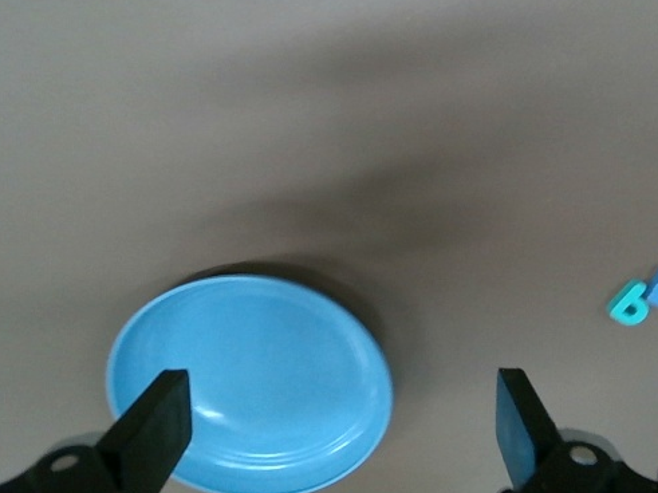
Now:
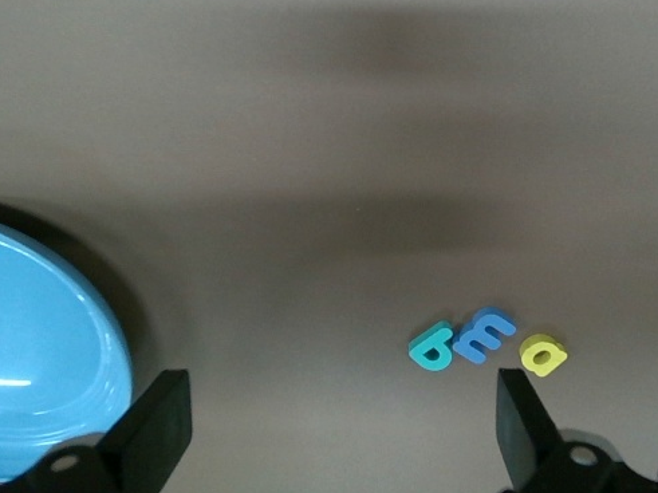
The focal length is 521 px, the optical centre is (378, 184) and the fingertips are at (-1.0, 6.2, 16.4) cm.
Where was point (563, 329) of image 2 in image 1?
out of view
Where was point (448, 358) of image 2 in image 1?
[644, 311]
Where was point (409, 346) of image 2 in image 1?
[608, 307]
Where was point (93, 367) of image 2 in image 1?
[350, 387]
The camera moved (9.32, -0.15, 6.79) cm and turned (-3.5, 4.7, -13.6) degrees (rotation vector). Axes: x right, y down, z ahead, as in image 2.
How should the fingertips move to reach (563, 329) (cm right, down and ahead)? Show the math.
In image 1: out of view, so can't triangulate
Estimated depth ≈ 32.1 cm
Right of the camera = (x − centre x) × depth / focal length = (563 − 378) × 32.1 / 521 = 11.4 cm
Down from the camera = (y − centre y) × depth / focal length = (329 − 184) × 32.1 / 521 = 8.9 cm
Offset = (right, down, depth) − fingertips = (11.4, 8.9, 32.1) − (-1.0, 6.2, 16.4) = (12.4, 2.7, 15.7) cm
Would the fingertips close on that exact spot? no
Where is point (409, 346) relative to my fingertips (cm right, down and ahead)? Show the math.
In image 1: (608, 307)
Lens distortion: small
With the camera's turn undone = (608, 307) rotated by (3.5, -4.7, 13.6) degrees = (526, 314)
Shift in x = 526 − 409 = 117 px
Pixels from centre = 526 − 378 = 148 px
Depth = (focal length × move right − pixels from centre × move ahead) / shift = (521 × 9.32 − 148 × 6.79) / 117 = (4855.72 − 1004.92) / 117 = 3850.8 / 117 = 32.9 cm
Right of the camera = (x − centre x) × depth / focal length = (409 − 378) × 32.9 / 521 = 2.0 cm
Down from the camera = (y − centre y) × depth / focal length = (346 − 184) × 32.9 / 521 = 10.2 cm
Offset = (right, down, depth) − fingertips = (2.0, 10.2, 32.9) − (-1.0, 6.2, 16.4) = (3.0, 4.0, 16.5) cm
Would the fingertips close on that exact spot? no
